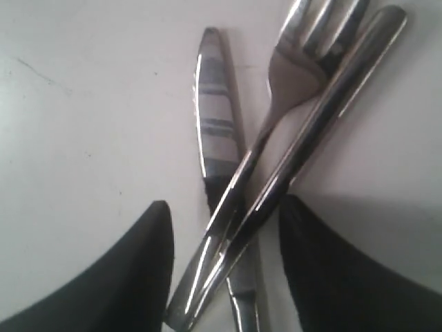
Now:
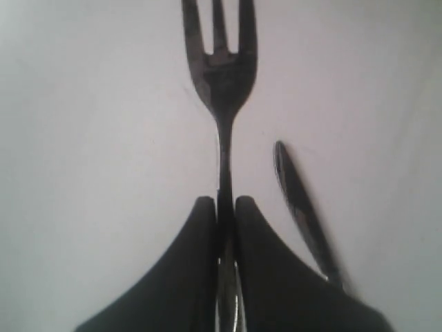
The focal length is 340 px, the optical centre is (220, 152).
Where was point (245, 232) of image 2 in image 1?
on the gripper
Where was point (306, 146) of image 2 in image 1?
[225, 22]
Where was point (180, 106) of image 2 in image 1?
[13, 54]
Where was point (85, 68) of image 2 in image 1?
out of view
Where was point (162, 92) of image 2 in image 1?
out of view
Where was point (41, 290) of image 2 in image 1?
out of view
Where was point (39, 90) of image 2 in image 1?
out of view
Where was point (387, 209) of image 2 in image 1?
[423, 69]
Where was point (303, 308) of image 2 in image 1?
on the gripper
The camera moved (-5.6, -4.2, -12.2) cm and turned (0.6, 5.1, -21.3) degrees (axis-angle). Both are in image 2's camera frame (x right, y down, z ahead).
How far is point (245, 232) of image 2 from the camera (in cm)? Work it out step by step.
Same point in image 1: it moves with the camera, so can't triangulate
Depth by eye ≈ 10.0 cm
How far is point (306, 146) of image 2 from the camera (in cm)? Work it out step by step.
Same point in image 1: (225, 22)
Lens distortion: small
Without the rotation = (225, 22) rotated by (-0.6, -5.1, 21.3) degrees = (241, 32)
Shift in y = 32 - 146 = -114 px
Pixels from centre = 32 - 152 = -120 px
Depth = (focal length · move down - pixels from centre · move ahead) / shift = (340 · (-4.2) - (-120) · (-12.2)) / (-114) = (-1428 - 1464) / (-114) = -2892 / (-114) = 25.4 cm
